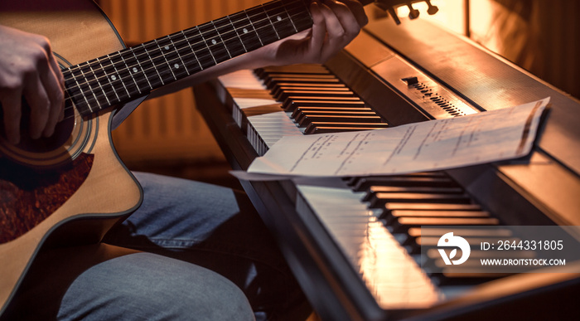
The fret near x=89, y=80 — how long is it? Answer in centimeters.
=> 5.1 centimetres
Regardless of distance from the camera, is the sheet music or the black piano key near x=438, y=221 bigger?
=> the sheet music
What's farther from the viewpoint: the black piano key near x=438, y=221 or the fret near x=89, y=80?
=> the fret
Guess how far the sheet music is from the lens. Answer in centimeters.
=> 67.5 centimetres
